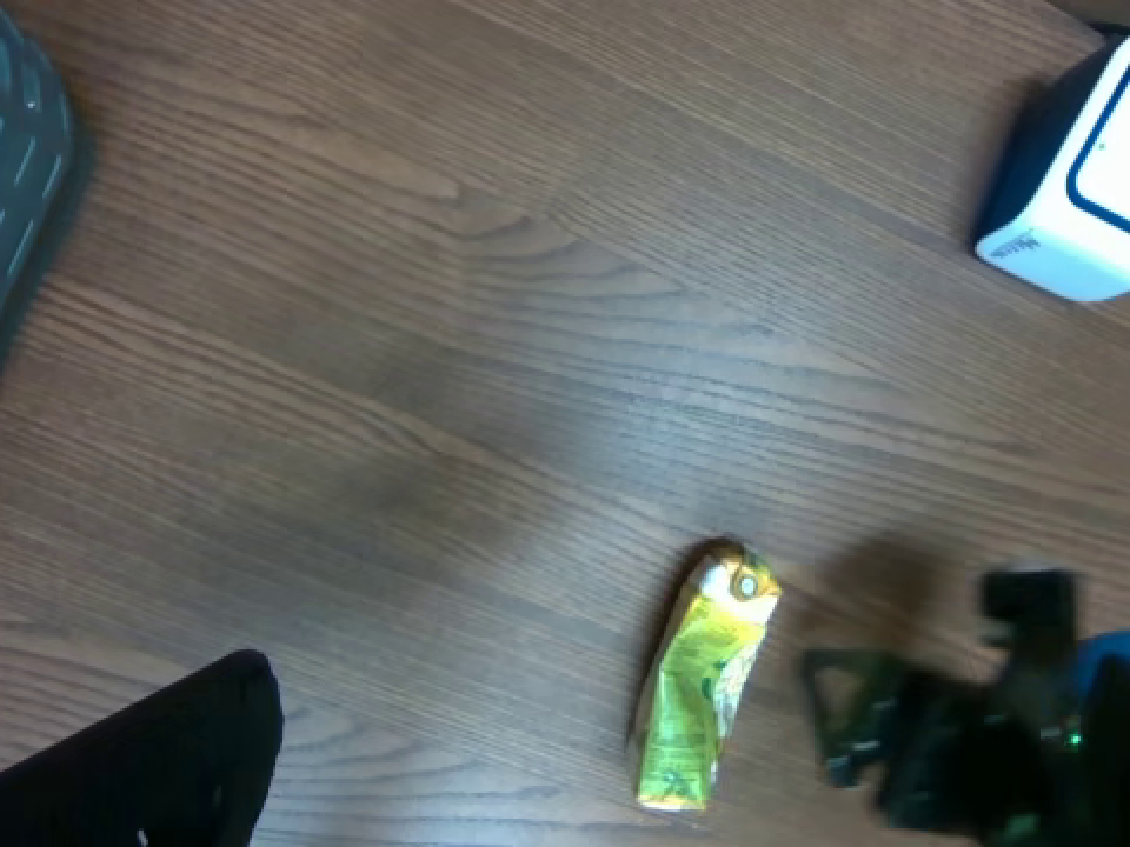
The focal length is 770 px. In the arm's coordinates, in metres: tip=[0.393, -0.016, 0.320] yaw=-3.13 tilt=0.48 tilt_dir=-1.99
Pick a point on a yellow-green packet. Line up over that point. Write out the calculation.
Yellow-green packet: pixel (723, 608)
Where the gripper would land: (539, 477)
Error right in the picture ~ 0.095 m
Error up in the picture ~ -0.068 m
Picture right, in the arm's axes = (cos(yaw), sin(yaw)) = (cos(-3.13), sin(-3.13)) = (-1.000, -0.012)
Picture up, in the arm's axes = (-sin(yaw), cos(yaw)) = (0.012, -1.000)
Move = error right * picture right + error up * picture up = 0.095 * (-1.000, -0.012) + (-0.068) * (0.012, -1.000) = (-0.096, 0.067) m
Goal = tip + move = (0.393, -0.016) + (-0.096, 0.067) = (0.297, 0.051) m
Length of the move = sqrt((-0.096)**2 + 0.067**2) = 0.117 m
Lined up before the move (within 0.02 m)? 0.117 >= 0.02, so no
